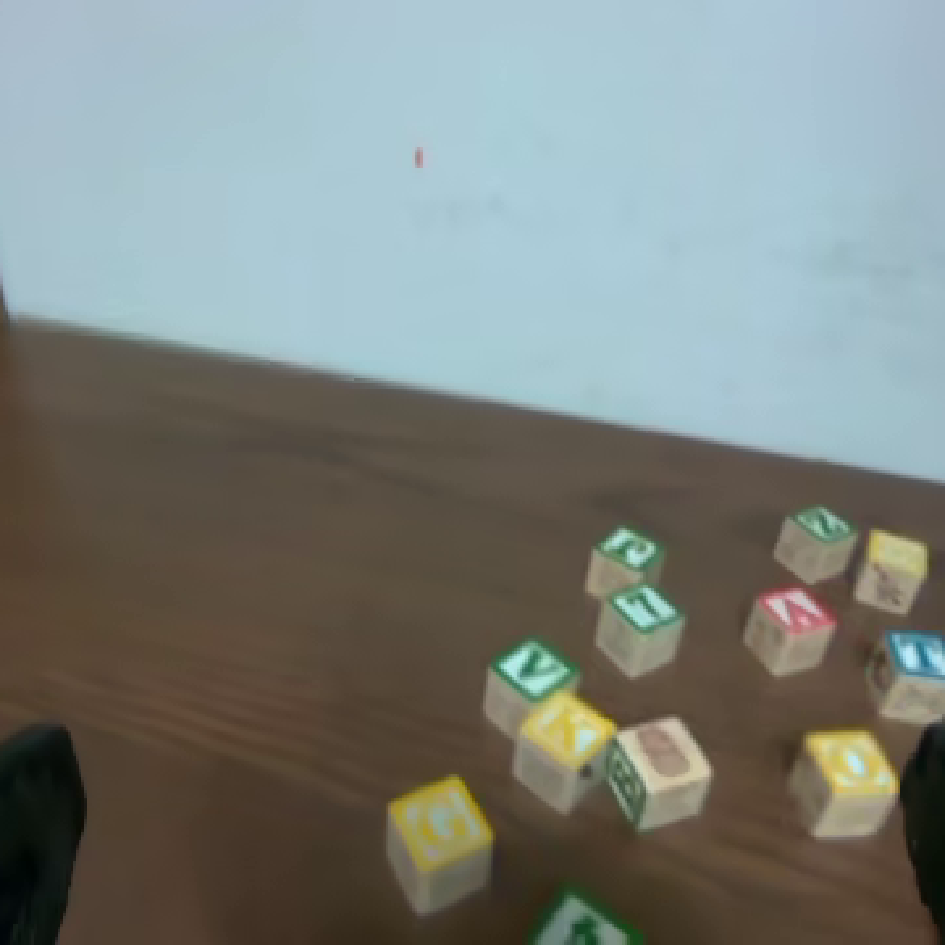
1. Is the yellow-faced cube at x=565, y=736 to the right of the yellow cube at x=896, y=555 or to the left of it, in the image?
left
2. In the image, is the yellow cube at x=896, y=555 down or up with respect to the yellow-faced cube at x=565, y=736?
up
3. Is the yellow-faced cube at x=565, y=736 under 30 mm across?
no
